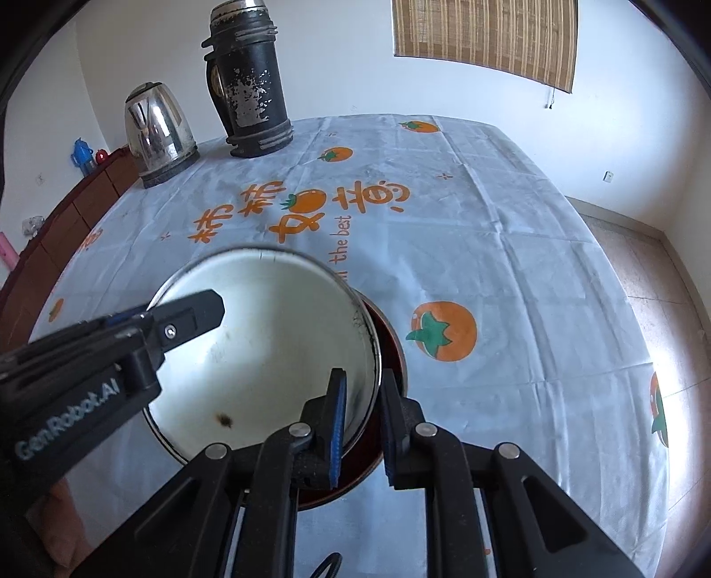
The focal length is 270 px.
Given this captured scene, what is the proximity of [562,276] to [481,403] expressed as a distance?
0.17 metres

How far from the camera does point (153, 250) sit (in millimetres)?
293

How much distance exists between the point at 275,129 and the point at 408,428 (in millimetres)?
515

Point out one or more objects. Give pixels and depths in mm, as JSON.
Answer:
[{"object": "red-brown bowl", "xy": [393, 351], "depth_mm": 125}]

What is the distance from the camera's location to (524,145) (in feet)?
4.47

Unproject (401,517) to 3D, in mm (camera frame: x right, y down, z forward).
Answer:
(26, 127, 127)

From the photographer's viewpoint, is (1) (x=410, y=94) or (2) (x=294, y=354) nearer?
(2) (x=294, y=354)

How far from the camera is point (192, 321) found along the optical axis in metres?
0.10

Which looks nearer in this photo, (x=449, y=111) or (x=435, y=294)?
(x=435, y=294)

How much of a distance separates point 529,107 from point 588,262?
172.2 centimetres

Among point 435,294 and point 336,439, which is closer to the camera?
point 336,439

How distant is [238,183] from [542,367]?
1.482 feet

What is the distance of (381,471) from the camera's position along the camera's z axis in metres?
0.14

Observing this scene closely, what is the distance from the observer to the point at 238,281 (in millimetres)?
137

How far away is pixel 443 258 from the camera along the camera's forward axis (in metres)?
0.24

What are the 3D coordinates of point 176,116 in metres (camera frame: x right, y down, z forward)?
(-0.405, -0.423, 0.395)

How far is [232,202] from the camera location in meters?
0.33

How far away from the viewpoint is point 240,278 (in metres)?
0.14
